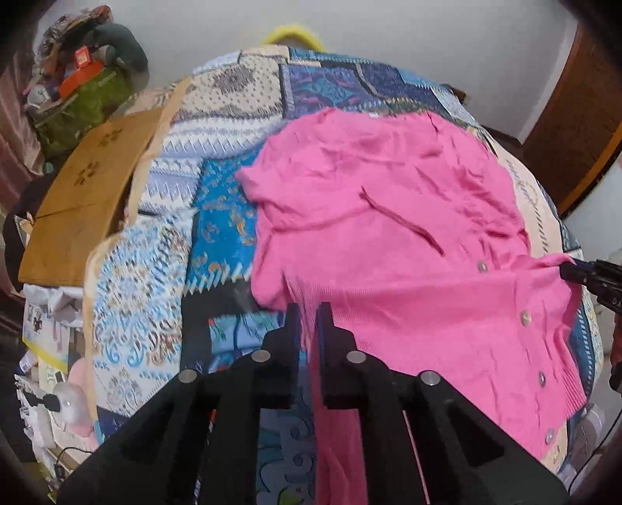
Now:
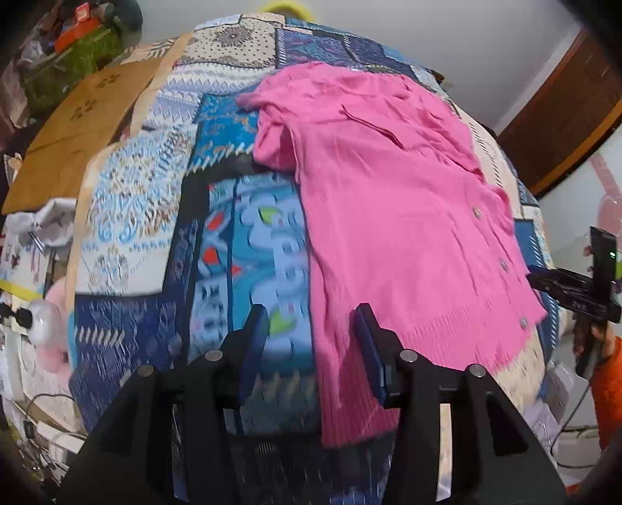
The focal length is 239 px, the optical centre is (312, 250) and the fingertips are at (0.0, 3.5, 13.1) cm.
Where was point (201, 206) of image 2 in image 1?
[203, 345]
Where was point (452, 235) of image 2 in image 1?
[488, 381]
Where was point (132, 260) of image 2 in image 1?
[144, 388]
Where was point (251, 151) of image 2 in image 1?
[250, 278]
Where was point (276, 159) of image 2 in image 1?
[279, 302]
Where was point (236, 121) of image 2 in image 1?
[232, 222]
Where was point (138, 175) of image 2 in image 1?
[135, 288]
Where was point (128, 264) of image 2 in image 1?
[141, 391]
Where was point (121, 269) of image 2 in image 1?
[135, 394]
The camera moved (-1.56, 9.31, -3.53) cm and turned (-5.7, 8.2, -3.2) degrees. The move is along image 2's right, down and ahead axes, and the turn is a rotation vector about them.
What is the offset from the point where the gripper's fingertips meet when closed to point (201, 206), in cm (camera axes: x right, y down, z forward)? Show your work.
In image 1: (203, 345)
Lens distortion: too large to triangulate
Depth ≈ 19.2 cm
Right of the camera ≈ -9.7 cm
Down from the camera ≈ -3.9 cm
From the fingertips = (right, down, depth) - fingertips = (-9.7, -3.9, 19.2) - (0.0, 3.5, 13.1) = (-9.7, -7.4, 6.1) cm
Between the fingers? no
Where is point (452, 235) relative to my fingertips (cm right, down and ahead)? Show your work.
In image 1: (488, 381)
Lens distortion: too large to triangulate
Depth ≈ 16.9 cm
Right of the camera ≈ 11.3 cm
Down from the camera ≈ -1.3 cm
From the fingertips = (right, down, depth) - fingertips = (11.3, -1.3, 16.9) - (0.0, 3.5, 13.1) = (11.3, -4.8, 3.8) cm
Between the fingers? no
